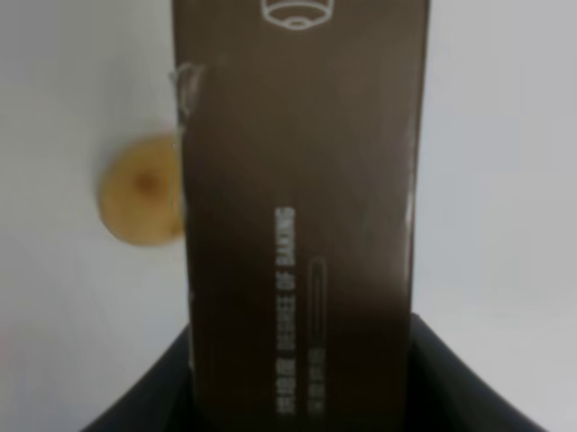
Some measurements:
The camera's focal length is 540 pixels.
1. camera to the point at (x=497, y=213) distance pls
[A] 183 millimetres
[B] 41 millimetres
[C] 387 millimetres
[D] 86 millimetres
C
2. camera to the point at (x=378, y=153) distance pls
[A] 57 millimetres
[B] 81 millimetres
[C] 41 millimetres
B
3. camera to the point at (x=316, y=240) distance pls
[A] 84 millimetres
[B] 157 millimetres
A
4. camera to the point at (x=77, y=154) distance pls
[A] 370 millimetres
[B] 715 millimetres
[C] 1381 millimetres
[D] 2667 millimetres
A
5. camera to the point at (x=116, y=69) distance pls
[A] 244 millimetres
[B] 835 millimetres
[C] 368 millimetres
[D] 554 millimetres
C
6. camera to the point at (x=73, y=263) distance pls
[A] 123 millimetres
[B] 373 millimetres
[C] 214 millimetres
B
